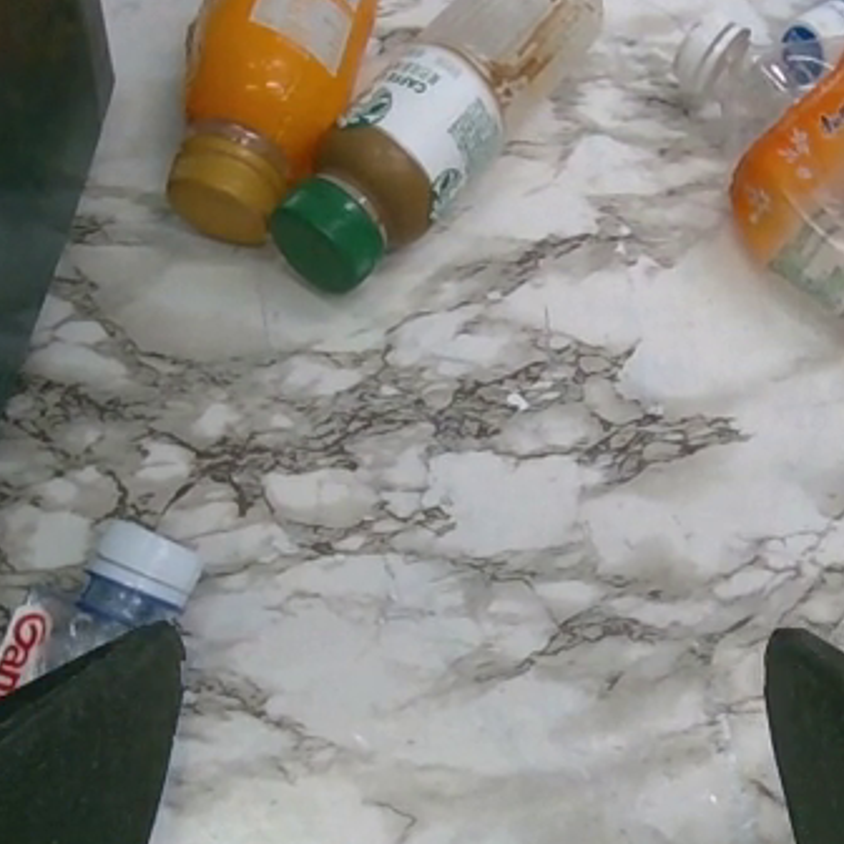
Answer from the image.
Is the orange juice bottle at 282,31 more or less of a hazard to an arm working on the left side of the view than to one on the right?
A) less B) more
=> B)
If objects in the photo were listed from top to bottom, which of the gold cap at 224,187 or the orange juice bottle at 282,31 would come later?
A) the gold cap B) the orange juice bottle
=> A)
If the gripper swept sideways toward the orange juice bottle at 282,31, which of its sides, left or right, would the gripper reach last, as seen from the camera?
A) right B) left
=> B)
